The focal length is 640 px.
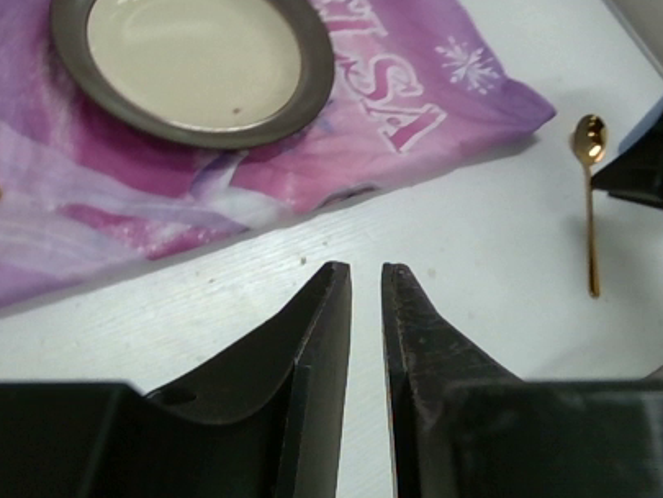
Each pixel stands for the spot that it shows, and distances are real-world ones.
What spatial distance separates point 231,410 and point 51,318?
383mm

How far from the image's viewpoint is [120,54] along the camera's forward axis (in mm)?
498

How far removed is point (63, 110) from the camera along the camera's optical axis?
0.47 m

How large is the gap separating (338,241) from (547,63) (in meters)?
0.37

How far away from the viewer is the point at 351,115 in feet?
1.82

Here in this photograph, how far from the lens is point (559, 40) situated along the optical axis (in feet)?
2.39

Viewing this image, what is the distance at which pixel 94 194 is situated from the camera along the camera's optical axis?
44.5 cm

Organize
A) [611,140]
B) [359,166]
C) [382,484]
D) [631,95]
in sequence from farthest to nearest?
[631,95], [611,140], [359,166], [382,484]

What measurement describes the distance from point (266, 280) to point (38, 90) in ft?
0.70

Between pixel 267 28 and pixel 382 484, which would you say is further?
pixel 267 28

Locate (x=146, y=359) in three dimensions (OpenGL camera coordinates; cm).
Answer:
(-11.6, -6.9, -42.2)

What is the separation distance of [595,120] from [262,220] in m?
0.39

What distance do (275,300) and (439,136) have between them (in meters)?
0.22

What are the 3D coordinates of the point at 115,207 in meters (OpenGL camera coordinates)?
(-0.145, 0.029, -0.443)

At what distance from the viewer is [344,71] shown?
578mm

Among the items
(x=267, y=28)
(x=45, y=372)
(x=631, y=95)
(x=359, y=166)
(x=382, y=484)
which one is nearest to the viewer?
(x=45, y=372)

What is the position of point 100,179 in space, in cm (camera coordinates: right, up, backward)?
(-15.8, 4.9, -45.3)

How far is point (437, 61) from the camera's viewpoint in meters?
0.62

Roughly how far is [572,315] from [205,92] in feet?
1.19

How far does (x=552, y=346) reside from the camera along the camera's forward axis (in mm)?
529

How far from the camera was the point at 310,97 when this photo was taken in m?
0.53

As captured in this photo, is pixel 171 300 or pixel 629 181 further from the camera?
pixel 629 181

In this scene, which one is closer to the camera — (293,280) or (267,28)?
(293,280)
